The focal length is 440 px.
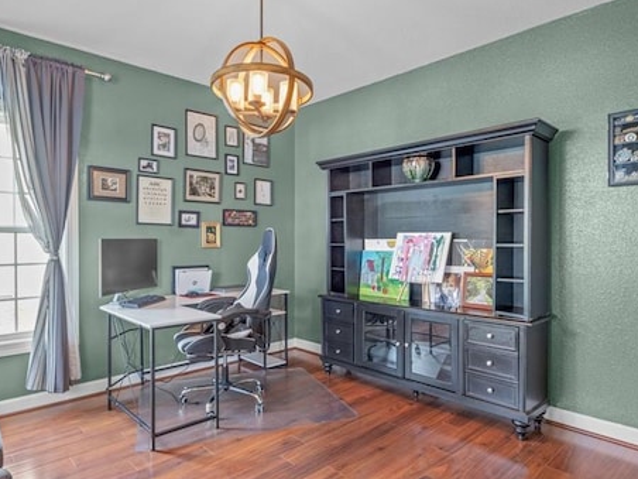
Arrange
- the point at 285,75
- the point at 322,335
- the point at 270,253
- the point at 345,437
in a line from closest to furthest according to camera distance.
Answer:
the point at 285,75 < the point at 345,437 < the point at 270,253 < the point at 322,335

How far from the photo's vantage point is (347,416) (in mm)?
3054

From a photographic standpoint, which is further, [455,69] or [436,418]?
[455,69]

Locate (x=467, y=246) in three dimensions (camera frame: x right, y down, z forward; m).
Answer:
(1.15, 0.06, 3.43)

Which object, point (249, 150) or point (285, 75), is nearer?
point (285, 75)

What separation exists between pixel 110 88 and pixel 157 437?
8.85 ft

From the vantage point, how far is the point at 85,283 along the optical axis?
3.38 meters

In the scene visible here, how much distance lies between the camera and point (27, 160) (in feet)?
9.87

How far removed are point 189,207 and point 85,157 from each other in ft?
3.15

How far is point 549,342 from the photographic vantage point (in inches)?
120

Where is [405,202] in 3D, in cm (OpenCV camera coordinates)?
(76, -32, 387)

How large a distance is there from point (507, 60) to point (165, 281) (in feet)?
10.7

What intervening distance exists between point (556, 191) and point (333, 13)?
1.93 meters

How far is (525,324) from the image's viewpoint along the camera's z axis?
277 centimetres

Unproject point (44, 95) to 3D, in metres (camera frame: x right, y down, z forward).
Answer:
(-1.98, -1.03, 3.09)

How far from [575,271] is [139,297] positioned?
3.13 metres

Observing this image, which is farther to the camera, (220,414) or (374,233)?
(374,233)

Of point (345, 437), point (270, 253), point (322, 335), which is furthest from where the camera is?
point (322, 335)

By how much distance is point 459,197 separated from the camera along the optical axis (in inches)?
138

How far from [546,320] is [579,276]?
1.16 ft

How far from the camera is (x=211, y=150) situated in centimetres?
416

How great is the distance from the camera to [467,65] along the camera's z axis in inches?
138

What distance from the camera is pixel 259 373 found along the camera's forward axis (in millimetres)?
3973
